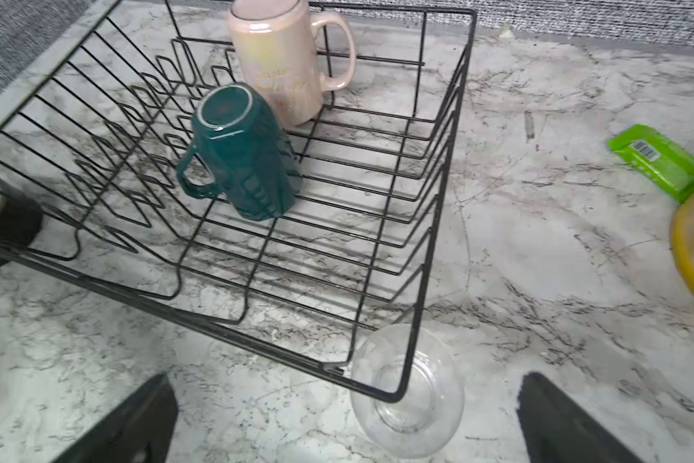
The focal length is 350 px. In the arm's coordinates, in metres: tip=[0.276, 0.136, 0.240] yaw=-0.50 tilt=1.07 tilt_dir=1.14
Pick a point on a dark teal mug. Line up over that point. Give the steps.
Dark teal mug: pixel (239, 142)
Spot straight below the gripper: (381, 436)
Offset right in the image ~ -0.103 m
Offset up in the image ~ 0.188 m
Image right, in the arm's axes = (cos(yaw), sin(yaw)) = (cos(-0.50), sin(-0.50)) = (0.878, -0.479)
Image up, in the arm's axes = (-sin(yaw), cos(yaw)) = (0.479, 0.878)
Move = offset right * image right + offset up * image up = -0.103 * (0.878, -0.479) + 0.188 * (0.479, 0.878) = (0.000, 0.214) m
New position = tip + move = (0.276, 0.136) + (0.000, 0.214) = (0.276, 0.350) m
Distance to move = sqrt(0.000**2 + 0.214**2) = 0.214 m
Lined up before moving (within 0.02 m)? 0.214 >= 0.02, so no
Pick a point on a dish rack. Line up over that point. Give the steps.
Dish rack: pixel (284, 285)
Spot straight below the gripper: (381, 436)
Offset right in the image ~ -0.093 m
Offset up in the image ~ 0.121 m
Image right, in the arm's axes = (cos(yaw), sin(yaw)) = (cos(-0.50), sin(-0.50)) = (0.878, -0.479)
Image up, in the arm's axes = (-sin(yaw), cos(yaw)) = (0.479, 0.878)
Move = offset right * image right + offset up * image up = -0.093 * (0.878, -0.479) + 0.121 * (0.479, 0.878) = (-0.024, 0.151) m
New position = tip + move = (0.276, 0.136) + (-0.024, 0.151) = (0.252, 0.287) m
Distance to move = sqrt((-0.024)**2 + 0.151**2) = 0.153 m
Lined up before moving (within 0.02 m)? 0.153 >= 0.02, so no
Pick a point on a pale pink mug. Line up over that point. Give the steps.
Pale pink mug: pixel (274, 25)
Spot straight below the gripper: (381, 436)
Offset right in the image ~ -0.081 m
Offset up in the image ~ 0.308 m
Image right, in the arm's axes = (cos(yaw), sin(yaw)) = (cos(-0.50), sin(-0.50)) = (0.878, -0.479)
Image up, in the arm's axes = (-sin(yaw), cos(yaw)) = (0.479, 0.878)
Move = offset right * image right + offset up * image up = -0.081 * (0.878, -0.479) + 0.308 * (0.479, 0.878) = (0.076, 0.309) m
New position = tip + move = (0.276, 0.136) + (0.076, 0.309) = (0.352, 0.445) m
Distance to move = sqrt(0.076**2 + 0.309**2) = 0.318 m
Lined up before moving (within 0.02 m)? 0.318 >= 0.02, so no
